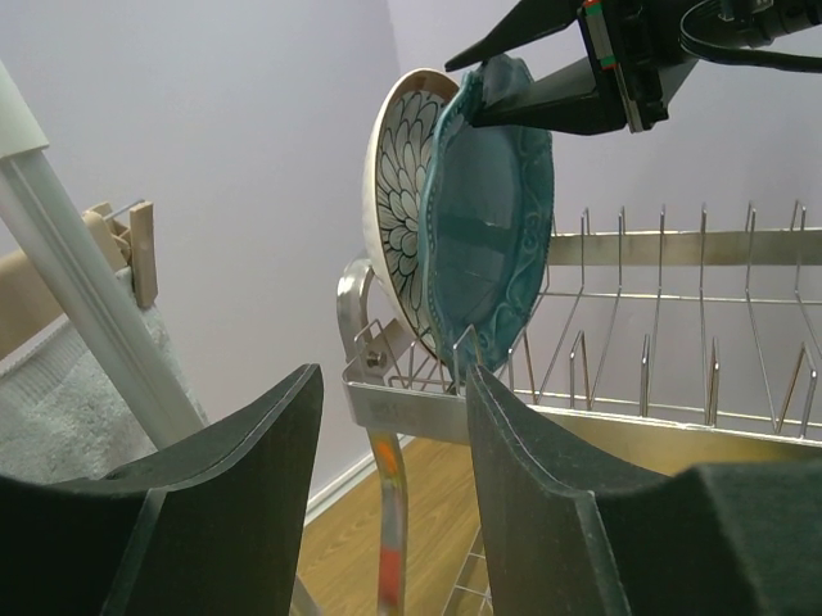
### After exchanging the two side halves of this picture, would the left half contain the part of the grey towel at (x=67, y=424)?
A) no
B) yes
A)

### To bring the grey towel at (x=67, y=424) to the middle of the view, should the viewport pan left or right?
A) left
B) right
A)

